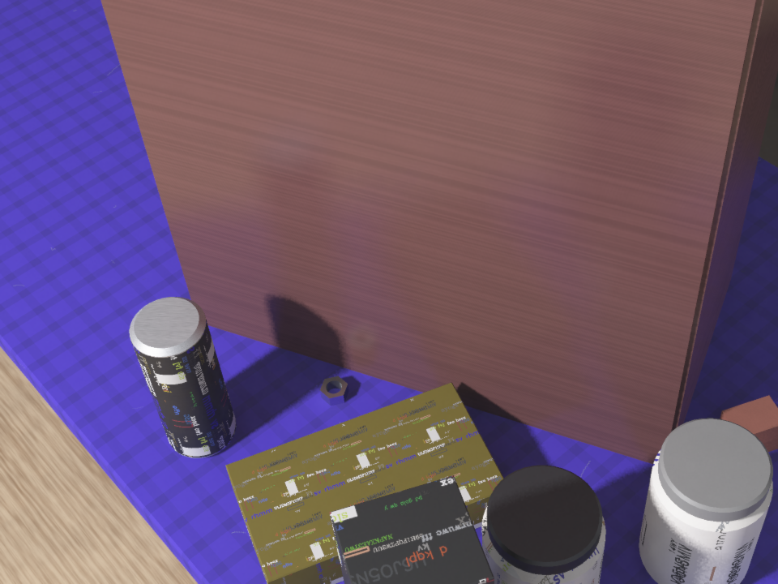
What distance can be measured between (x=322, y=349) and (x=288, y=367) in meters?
0.034

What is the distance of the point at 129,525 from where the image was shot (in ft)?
5.599

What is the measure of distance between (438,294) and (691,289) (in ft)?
0.600

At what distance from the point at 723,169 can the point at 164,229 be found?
56.5 cm

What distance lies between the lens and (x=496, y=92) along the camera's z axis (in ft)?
2.207

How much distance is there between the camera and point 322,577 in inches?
32.21

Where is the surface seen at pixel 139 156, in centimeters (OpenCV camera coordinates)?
(-23.6, -12.8, 113.3)

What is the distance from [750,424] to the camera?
0.855m

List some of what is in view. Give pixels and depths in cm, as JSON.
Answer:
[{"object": "jar", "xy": [544, 529], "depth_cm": 74.3}, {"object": "box", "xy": [352, 474], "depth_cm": 84.5}]

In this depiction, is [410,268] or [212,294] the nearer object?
[410,268]

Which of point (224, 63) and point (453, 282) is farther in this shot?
point (453, 282)

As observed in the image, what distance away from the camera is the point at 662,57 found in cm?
60.9

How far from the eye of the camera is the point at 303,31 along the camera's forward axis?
2.294 feet

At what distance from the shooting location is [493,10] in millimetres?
632

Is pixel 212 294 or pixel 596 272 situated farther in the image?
pixel 212 294

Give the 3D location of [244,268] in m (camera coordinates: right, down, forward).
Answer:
(-0.110, -0.018, 0.907)

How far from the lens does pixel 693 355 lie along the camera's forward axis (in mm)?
789

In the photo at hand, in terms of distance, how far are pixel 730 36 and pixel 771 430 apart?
0.366 metres
